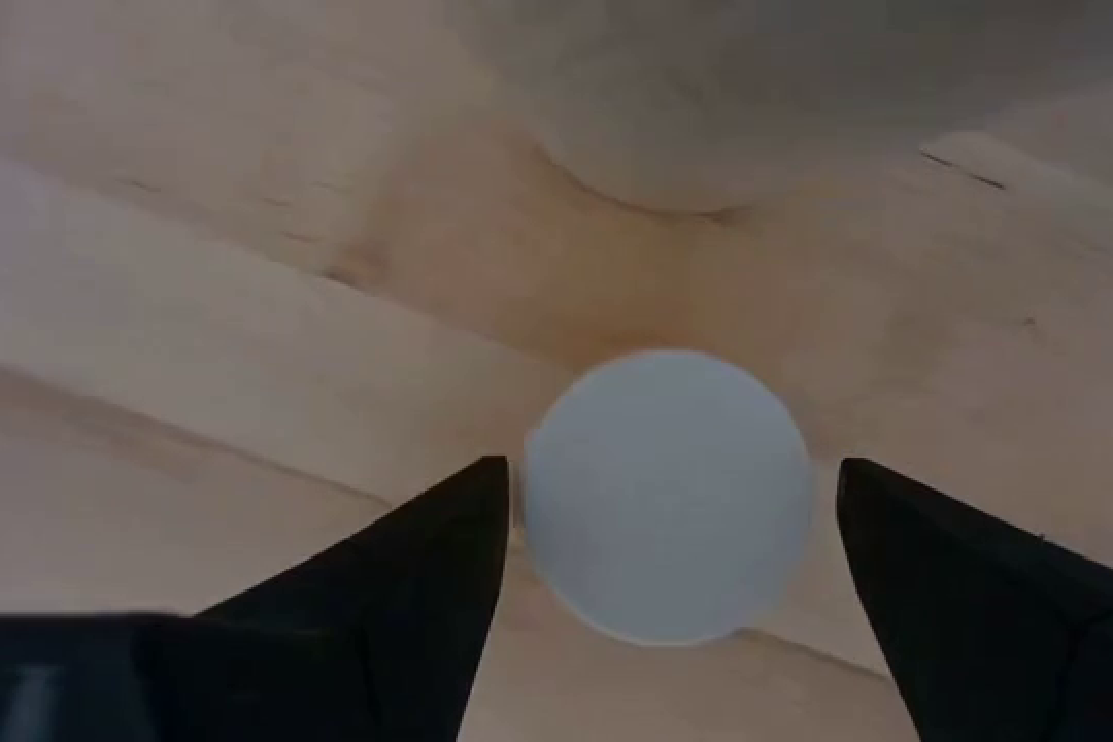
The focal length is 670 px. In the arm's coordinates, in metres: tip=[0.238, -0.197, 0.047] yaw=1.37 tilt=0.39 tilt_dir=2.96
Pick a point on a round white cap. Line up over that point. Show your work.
Round white cap: at (666, 495)
Where the gripper would land: (688, 494)
Gap right in the image ≈ -0.005 m
Gap up in the image ≈ 0.002 m
Image right, in the arm's axes = (cos(yaw), sin(yaw)) = (cos(1.37), sin(1.37)) = (0.199, 0.980)
Image up, in the arm's axes = (-sin(yaw), cos(yaw)) = (-0.980, 0.199)
Move = gap right × image right + gap up × image up = -0.005 × (0.199, 0.980) + 0.002 × (-0.980, 0.199) = (-0.003, -0.005) m
Goal = tip + move = (0.238, -0.197) + (-0.003, -0.005) = (0.235, -0.202) m
Distance to move = √((-0.003)² + (-0.005)²) = 0.006 m
Lined up before moving (within 0.02 m)? 0.006 < 0.02, so yes
